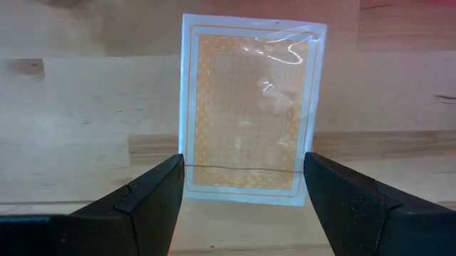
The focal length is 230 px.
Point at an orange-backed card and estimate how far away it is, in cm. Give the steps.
Location: (251, 70)
Edge pixels: (243, 201), (254, 19)
Span in pixels = sqrt((254 - 243)^2 + (201 - 19)^2) = 182 px
Actual span: about 8.9 cm
Distance from the camera = focal length * actual span / span in pixels = 230 * 8.9 / 182 = 11.2 cm
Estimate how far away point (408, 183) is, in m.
0.138
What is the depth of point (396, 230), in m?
0.057
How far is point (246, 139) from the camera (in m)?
0.116
